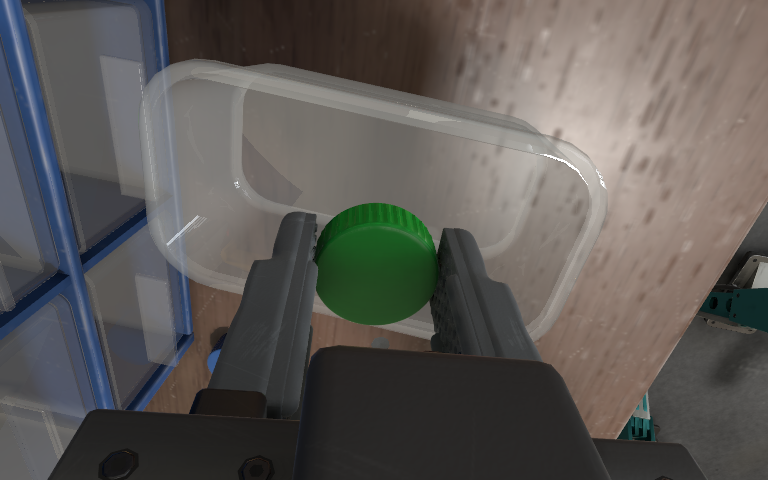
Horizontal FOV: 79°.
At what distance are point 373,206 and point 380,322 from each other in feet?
0.130

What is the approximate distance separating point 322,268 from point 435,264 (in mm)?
35

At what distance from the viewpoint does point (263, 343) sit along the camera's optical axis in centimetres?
9.6

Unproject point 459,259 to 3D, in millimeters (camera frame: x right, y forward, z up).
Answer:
(22, 137, -6)

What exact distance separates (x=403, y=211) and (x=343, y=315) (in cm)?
4.0

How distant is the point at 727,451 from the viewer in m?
1.359

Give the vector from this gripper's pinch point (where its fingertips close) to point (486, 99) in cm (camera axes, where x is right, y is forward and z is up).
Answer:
(4.6, 3.9, 6.5)

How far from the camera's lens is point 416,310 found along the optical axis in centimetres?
15.4

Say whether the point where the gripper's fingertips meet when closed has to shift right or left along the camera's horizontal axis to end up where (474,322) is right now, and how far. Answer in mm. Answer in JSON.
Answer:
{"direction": "right", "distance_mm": 25}

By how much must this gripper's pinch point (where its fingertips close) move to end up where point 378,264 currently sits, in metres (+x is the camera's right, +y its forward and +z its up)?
(0.001, -0.014, -0.002)

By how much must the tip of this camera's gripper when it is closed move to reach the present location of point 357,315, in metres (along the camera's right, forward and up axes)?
(-0.006, -0.004, -0.020)

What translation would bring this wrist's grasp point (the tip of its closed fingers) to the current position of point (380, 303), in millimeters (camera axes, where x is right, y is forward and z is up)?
(2, -6, -16)

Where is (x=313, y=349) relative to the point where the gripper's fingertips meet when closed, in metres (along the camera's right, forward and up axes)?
(-0.040, 0.126, -0.062)

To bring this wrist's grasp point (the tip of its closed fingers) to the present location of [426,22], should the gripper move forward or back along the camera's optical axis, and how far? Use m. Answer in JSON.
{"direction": "forward", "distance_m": 0.027}

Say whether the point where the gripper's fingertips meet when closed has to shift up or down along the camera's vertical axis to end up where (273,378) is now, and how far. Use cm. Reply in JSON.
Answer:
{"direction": "down", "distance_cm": 2.2}

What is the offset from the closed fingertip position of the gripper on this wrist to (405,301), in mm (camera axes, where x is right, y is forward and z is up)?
(10, -6, -15)

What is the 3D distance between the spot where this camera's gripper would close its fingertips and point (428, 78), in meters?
0.086

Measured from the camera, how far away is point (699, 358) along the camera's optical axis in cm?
121.1

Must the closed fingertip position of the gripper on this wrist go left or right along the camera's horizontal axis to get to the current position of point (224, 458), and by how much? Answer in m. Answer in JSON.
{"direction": "left", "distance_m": 0.019}

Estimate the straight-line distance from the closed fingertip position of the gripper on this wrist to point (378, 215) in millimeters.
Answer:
22
